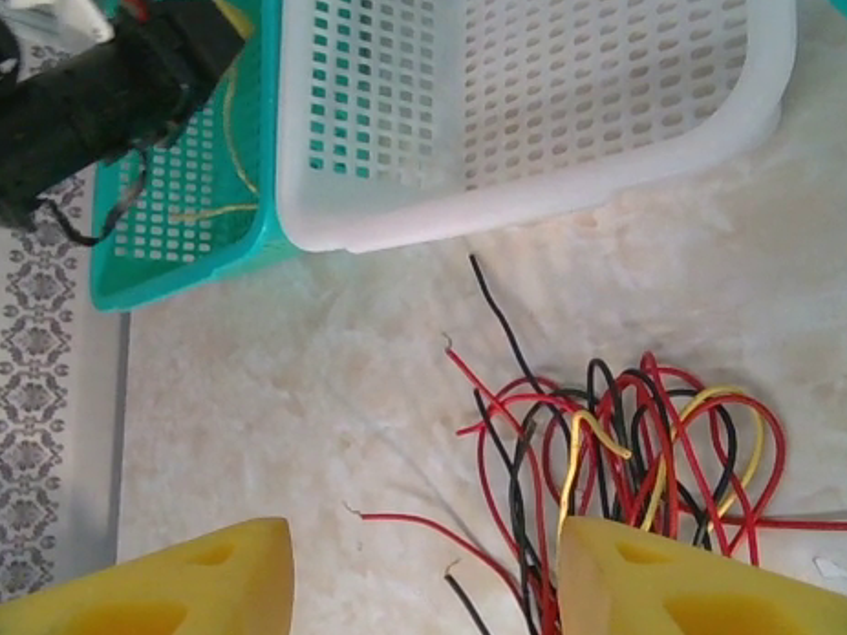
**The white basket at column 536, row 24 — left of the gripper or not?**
No

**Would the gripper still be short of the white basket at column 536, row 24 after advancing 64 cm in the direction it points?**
No

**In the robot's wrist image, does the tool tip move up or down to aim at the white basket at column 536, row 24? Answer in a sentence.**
To line up on the white basket at column 536, row 24, the camera view shows the gripper should go up.

